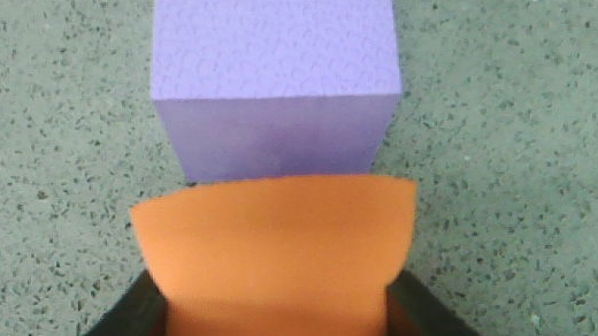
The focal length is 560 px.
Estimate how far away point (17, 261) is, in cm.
18.2
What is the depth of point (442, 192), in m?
0.188
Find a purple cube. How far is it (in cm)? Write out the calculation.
Pixel: (276, 74)
Edge pixels: (153, 54), (397, 54)
Size in pixels = 397 − 153 = 244 px
Actual size ≈ 6.0 cm
Depth = focal length × actual size / size in pixels = 560 × 6.0 / 244 = 13.8 cm
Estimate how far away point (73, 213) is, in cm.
18.7
